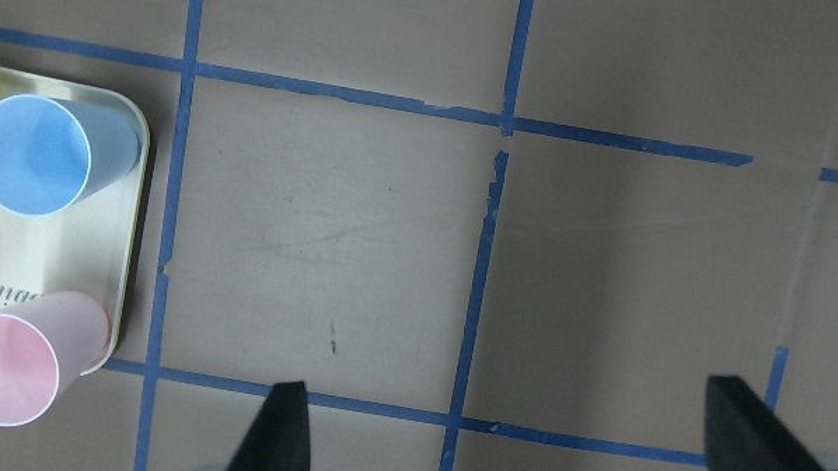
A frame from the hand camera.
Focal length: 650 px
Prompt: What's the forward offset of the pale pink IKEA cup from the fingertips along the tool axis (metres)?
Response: 0.266m

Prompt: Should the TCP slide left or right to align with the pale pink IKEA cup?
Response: Left

